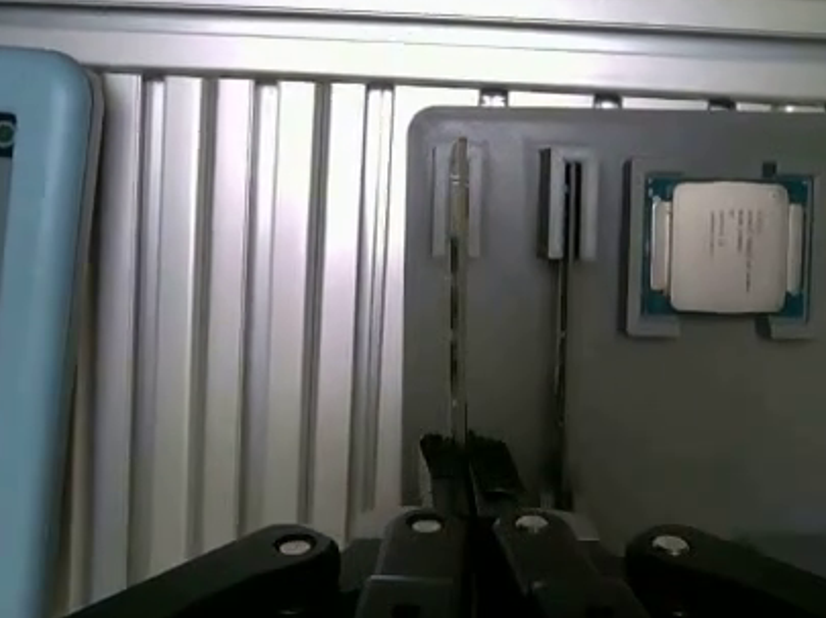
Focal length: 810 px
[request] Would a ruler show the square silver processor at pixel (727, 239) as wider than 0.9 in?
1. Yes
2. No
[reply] 1
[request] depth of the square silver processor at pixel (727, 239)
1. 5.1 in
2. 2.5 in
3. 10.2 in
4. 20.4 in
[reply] 3
